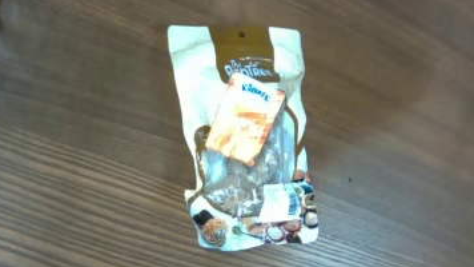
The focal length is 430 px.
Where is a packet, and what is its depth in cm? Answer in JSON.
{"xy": [240, 70], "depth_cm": 42.5}
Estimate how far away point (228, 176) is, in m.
0.423
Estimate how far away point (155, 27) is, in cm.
42.3
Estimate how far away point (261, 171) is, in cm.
43.1
